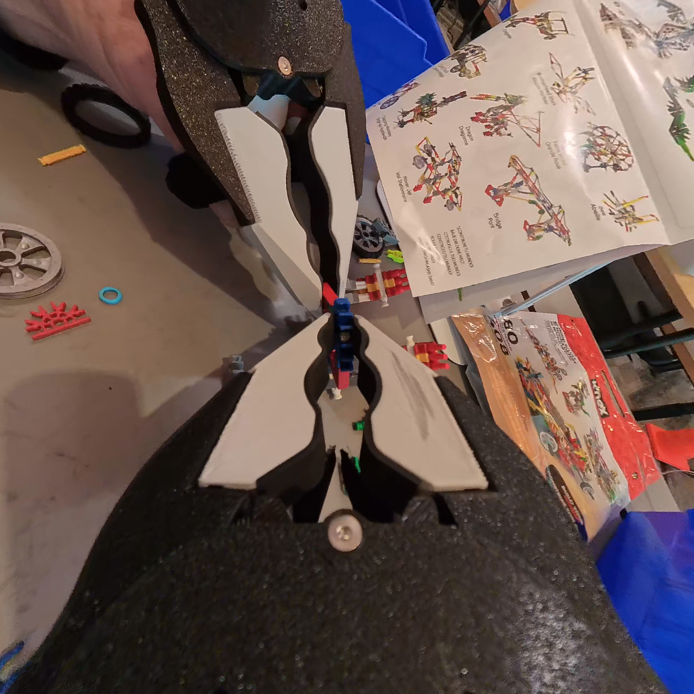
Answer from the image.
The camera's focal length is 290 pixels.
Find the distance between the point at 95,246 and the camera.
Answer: 16.4 cm.
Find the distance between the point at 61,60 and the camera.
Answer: 18.1 cm.
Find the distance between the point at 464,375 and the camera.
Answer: 28.5 cm.
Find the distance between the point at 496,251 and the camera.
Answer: 15.7 cm.
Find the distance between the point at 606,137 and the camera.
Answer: 16.4 cm.
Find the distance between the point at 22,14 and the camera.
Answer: 13.9 cm.
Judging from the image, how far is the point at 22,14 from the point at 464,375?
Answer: 35.9 cm.
